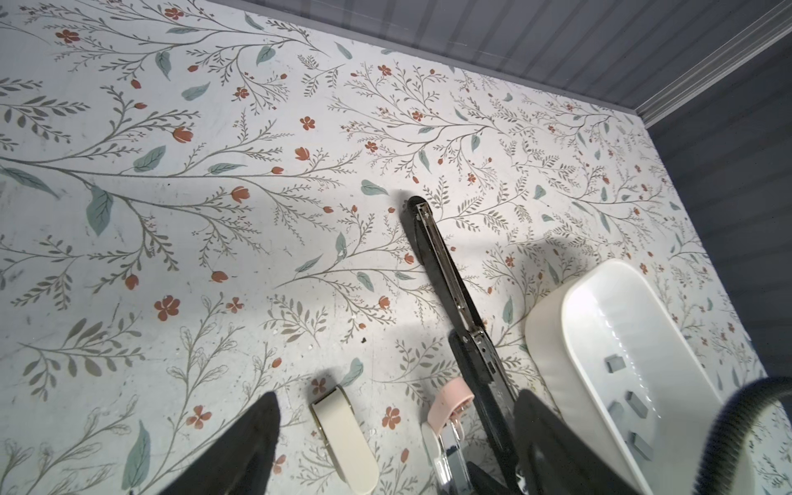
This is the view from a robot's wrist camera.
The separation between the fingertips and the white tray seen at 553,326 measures 0.23 m.
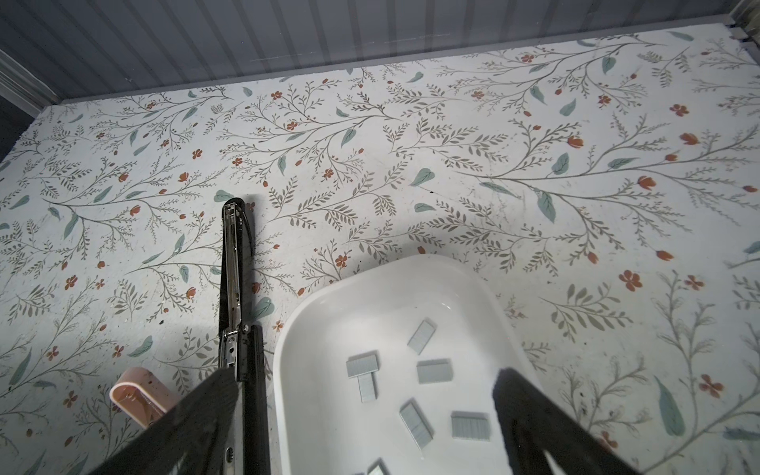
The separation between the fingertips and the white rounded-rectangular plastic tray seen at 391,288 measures 0.14 m.
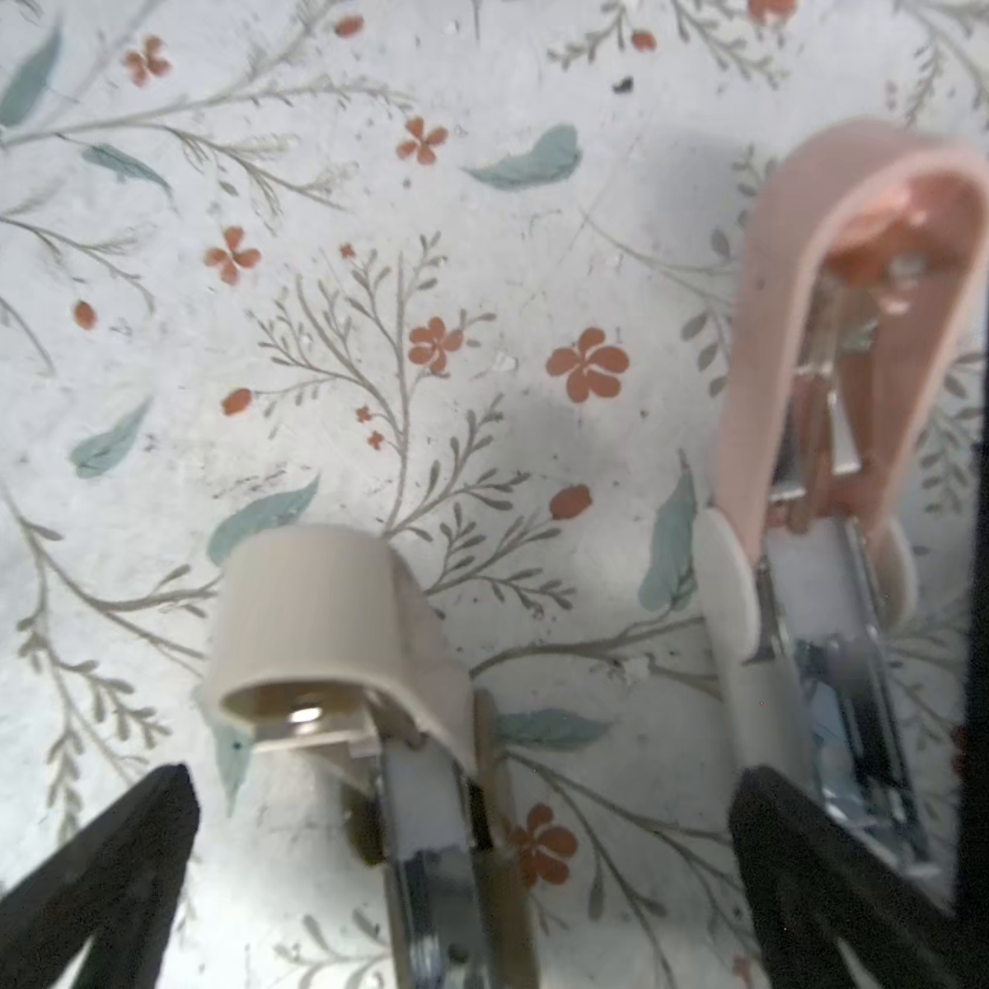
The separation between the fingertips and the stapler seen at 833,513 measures 0.08 m.
